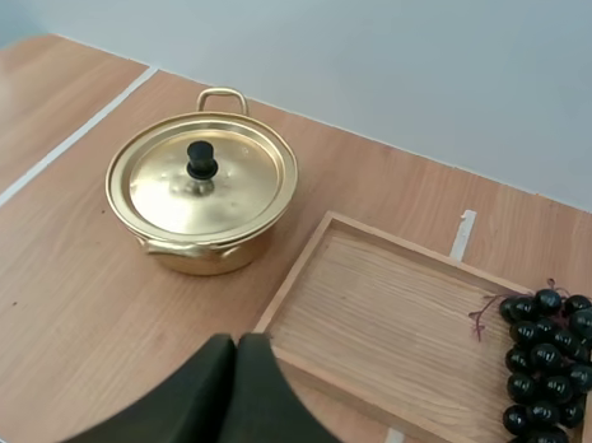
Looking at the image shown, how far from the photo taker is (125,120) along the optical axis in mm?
606

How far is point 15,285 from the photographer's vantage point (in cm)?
45.1

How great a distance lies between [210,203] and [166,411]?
356 mm

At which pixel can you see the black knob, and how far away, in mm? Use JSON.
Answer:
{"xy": [200, 157], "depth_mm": 423}

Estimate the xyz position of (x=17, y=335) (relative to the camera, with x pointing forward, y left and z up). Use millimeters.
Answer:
(419, 237, -97)

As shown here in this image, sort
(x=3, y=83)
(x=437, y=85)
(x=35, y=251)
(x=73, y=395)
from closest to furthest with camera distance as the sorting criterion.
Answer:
(x=73, y=395), (x=35, y=251), (x=437, y=85), (x=3, y=83)

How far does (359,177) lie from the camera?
55.6 cm

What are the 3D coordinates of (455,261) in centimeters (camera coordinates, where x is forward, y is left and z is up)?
(45.6, -14.6, -3.7)

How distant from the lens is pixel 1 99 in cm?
62.6

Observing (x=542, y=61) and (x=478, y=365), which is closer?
(x=478, y=365)

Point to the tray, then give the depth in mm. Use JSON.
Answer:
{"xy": [392, 325], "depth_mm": 429}

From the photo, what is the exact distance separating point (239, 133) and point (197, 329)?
19.4 centimetres

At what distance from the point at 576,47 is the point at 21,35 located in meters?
0.76

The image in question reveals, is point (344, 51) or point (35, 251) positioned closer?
point (35, 251)

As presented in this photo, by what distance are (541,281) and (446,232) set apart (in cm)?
10.0

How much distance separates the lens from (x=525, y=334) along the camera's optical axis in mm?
377

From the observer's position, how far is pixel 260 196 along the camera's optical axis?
0.43 metres

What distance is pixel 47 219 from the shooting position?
0.50m

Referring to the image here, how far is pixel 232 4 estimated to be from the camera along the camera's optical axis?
55.1 cm
